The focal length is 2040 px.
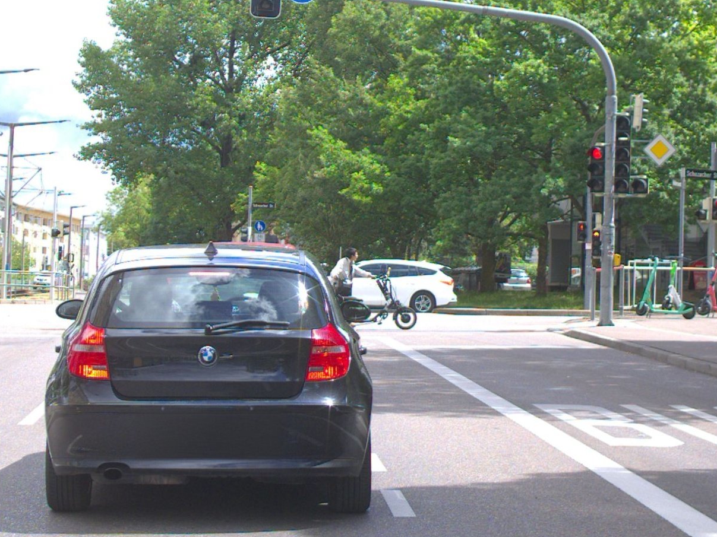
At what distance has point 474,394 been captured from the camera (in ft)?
65.7

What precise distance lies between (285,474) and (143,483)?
75 cm

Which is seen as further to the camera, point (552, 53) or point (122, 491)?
point (552, 53)

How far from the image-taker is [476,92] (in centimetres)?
6430

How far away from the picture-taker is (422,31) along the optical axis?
75.2 metres

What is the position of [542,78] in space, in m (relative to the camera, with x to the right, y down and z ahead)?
(5.66, -5.79, 62.75)

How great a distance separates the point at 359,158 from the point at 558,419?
53.6m

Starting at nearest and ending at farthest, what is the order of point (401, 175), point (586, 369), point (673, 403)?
1. point (673, 403)
2. point (586, 369)
3. point (401, 175)

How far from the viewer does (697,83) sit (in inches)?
2424

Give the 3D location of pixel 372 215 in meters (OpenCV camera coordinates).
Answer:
(0.52, -1.98, 76.84)

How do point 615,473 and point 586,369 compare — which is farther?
point 586,369

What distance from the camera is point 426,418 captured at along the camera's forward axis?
17.0 meters

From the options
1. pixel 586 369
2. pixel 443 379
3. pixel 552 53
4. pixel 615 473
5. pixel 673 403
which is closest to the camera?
pixel 615 473

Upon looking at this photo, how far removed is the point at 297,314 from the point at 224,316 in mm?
388

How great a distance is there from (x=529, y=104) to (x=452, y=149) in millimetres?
6656

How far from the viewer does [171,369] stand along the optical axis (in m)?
10.0

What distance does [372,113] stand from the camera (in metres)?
73.0

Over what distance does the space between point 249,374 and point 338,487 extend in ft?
3.25

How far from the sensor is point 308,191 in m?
76.2

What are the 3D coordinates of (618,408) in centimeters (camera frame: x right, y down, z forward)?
(236, 127, 1861)

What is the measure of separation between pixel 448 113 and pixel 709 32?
34.2 feet

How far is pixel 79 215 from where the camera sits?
72.1 meters
